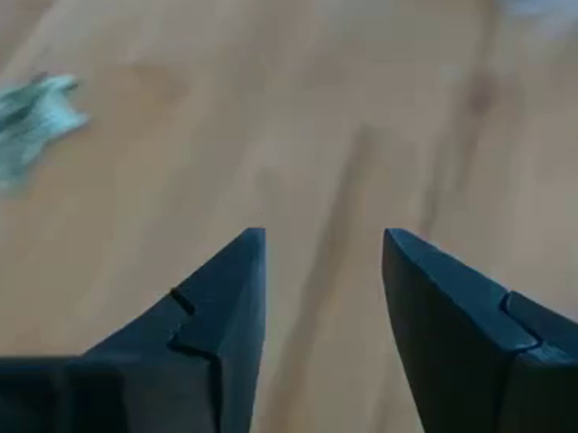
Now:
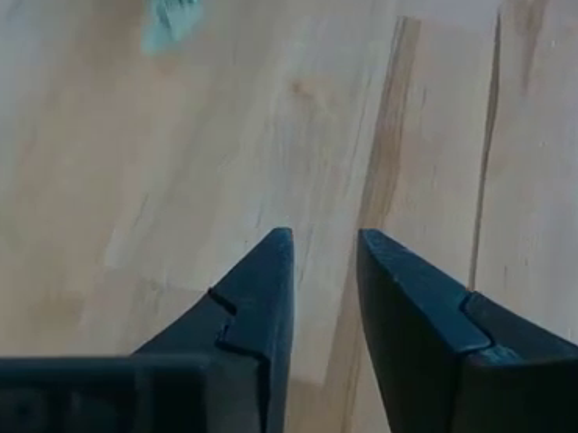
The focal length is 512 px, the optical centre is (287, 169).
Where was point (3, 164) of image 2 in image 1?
out of view
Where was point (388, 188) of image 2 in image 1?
[332, 274]
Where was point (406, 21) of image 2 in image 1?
[364, 129]
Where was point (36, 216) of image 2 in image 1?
[22, 266]
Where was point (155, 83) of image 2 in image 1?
[143, 158]
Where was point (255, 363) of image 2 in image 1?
on the gripper
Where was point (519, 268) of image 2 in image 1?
hidden
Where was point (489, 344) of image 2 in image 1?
on the gripper
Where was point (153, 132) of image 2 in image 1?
[136, 202]
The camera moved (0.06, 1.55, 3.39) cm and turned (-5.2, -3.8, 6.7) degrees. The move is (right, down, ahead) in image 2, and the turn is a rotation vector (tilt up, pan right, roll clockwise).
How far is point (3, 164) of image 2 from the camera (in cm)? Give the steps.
In image 1: out of view, so can't triangulate
Depth by eye ~ 19.5 cm
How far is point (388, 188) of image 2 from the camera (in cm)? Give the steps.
In image 1: (332, 274)
Lens distortion: small
Corrected for the turn = (332, 274) rotated by (5.2, 3.8, -6.7) degrees = (375, 219)
Parallax in y = 219 - 188 = 31 px
Pixels from centre = 219 - 169 = 50 px
Depth = (focal length * move down - pixels from centre * move ahead) / parallax = (512 * 1.55 - 50 * 3.39) / 31 = (793.6 - 169.5) / 31 = 624.1 / 31 = 20.1 cm
